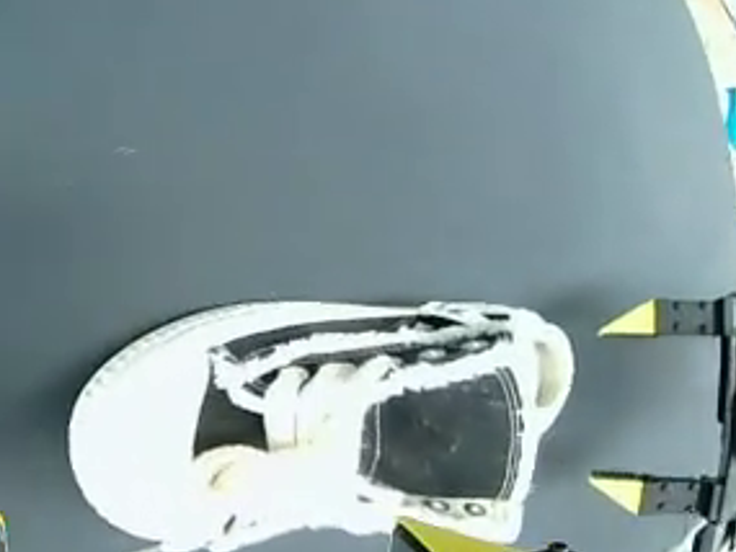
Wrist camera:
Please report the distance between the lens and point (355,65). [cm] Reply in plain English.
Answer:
The depth of point (355,65) is 29.8 centimetres.
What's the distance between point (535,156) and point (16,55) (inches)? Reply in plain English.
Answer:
Taking depth into account, point (535,156) and point (16,55) are 12.8 inches apart.
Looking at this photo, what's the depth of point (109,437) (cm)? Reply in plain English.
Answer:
Point (109,437) appears at a camera distance of 18.5 centimetres.
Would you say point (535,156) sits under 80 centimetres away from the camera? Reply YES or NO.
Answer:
YES
